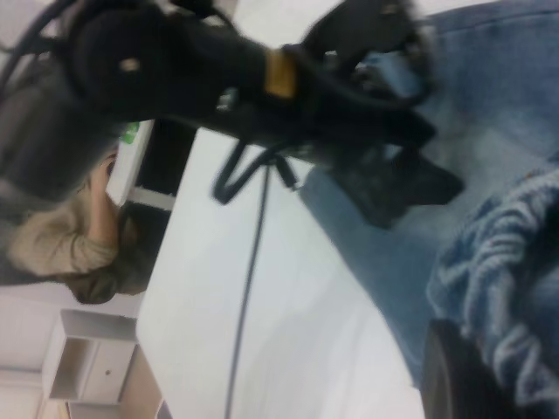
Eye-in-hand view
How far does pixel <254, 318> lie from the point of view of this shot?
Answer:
575 mm
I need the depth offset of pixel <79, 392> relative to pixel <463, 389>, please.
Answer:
2933 mm
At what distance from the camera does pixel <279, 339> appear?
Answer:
526 mm
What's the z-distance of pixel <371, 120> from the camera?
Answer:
315 mm
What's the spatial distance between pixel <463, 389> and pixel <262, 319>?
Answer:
476 mm
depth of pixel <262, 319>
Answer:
561 mm
